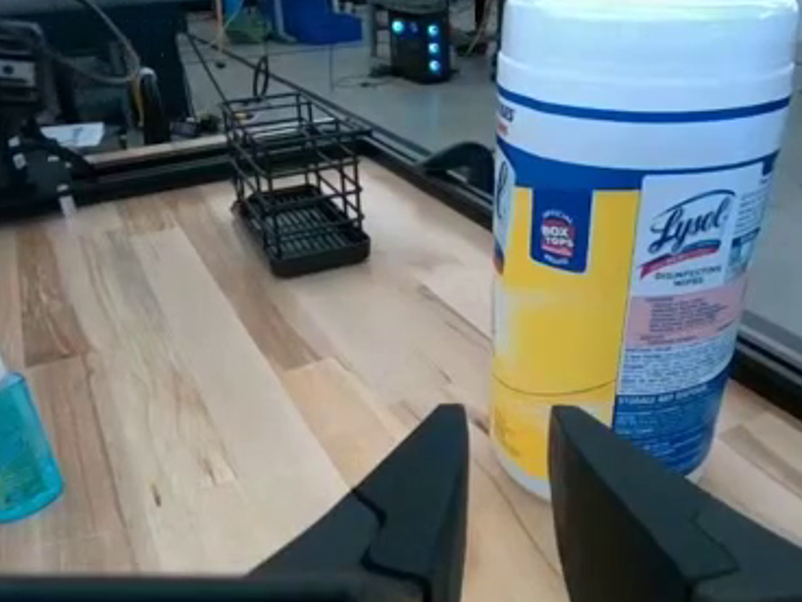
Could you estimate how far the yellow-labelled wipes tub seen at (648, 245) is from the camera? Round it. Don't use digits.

Twenty-five centimetres

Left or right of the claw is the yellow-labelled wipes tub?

Right

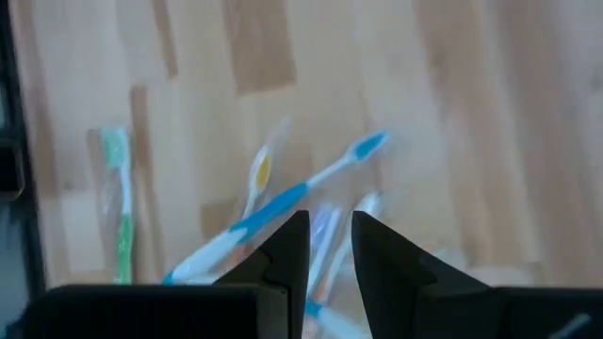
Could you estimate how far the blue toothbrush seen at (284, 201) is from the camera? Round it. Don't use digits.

Twenty-one centimetres

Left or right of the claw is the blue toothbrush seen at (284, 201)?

Left

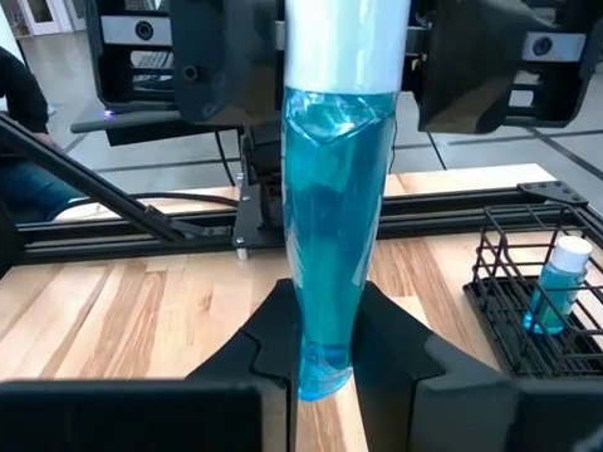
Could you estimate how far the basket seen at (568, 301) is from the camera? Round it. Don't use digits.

Thirty-two centimetres

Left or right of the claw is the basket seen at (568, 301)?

Right

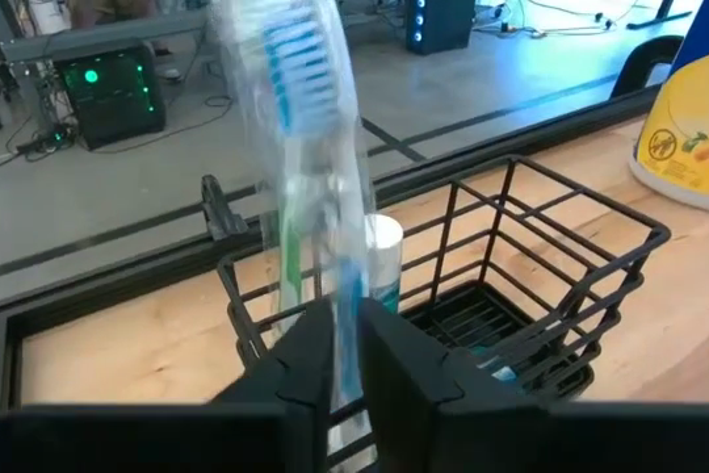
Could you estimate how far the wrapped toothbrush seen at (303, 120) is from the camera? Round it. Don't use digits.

Ten centimetres

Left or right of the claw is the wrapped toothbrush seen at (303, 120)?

Left

